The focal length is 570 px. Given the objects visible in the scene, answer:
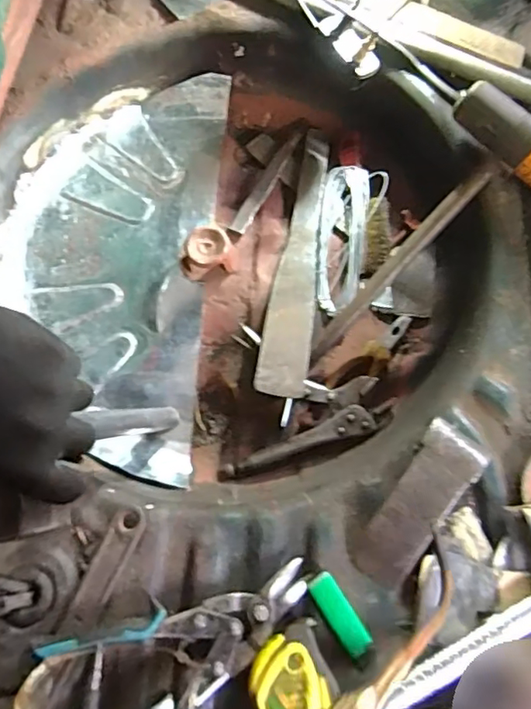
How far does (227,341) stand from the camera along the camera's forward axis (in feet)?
2.455

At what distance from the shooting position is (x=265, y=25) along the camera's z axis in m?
0.725

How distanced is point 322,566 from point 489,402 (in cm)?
23.7

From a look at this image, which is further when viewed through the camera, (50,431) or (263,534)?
(263,534)

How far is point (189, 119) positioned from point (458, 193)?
413mm

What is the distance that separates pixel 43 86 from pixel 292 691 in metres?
0.710

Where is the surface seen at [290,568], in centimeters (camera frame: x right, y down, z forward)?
(2.4, 19.1, 55.2)

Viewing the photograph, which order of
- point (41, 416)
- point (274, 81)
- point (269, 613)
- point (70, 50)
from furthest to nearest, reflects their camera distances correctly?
point (274, 81) → point (70, 50) → point (269, 613) → point (41, 416)

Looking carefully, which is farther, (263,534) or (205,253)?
(205,253)

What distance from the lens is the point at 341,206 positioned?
0.796 m

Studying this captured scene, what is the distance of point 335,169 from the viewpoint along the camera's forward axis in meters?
0.797

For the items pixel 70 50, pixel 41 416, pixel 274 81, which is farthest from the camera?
pixel 274 81

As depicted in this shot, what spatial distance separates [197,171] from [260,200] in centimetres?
10.1

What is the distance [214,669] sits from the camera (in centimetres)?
51.6

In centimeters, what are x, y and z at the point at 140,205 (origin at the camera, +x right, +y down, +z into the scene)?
(-17.5, -21.2, 78.2)

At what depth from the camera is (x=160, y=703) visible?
21.14 inches

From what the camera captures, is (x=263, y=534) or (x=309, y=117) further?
(x=309, y=117)

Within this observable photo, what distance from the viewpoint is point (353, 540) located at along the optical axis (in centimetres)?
56.1

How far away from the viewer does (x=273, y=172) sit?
0.804 meters

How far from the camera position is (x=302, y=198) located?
78.9 centimetres

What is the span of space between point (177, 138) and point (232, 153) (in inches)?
3.37

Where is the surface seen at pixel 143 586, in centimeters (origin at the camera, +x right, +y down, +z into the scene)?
(-11.0, 20.4, 55.7)

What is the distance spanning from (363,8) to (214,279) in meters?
0.414
